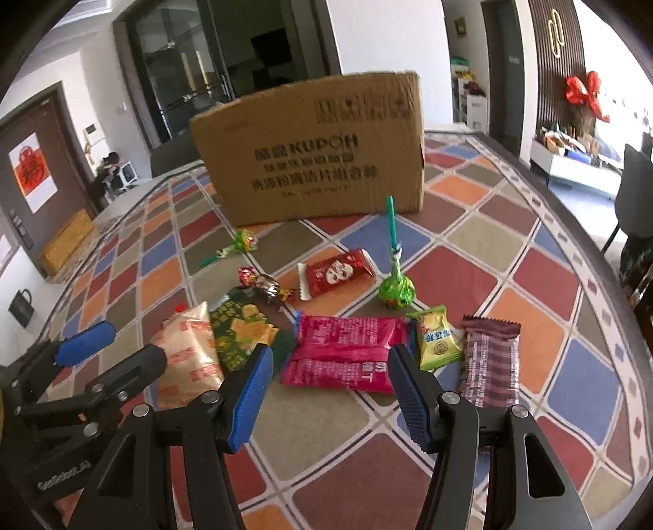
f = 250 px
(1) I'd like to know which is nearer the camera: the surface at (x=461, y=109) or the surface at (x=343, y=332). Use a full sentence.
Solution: The surface at (x=461, y=109) and the surface at (x=343, y=332) differ in depth, and the closer of them is the surface at (x=343, y=332).
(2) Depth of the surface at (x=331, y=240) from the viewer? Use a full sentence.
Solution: Looking through the camera, the surface at (x=331, y=240) is about 9.7 inches away.
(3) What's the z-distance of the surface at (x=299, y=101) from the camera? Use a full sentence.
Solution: The distance from the camera to the surface at (x=299, y=101) comes out to 6.9 inches.
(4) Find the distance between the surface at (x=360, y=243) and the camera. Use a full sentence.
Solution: The distance from the camera to the surface at (x=360, y=243) comes out to 9.3 inches.
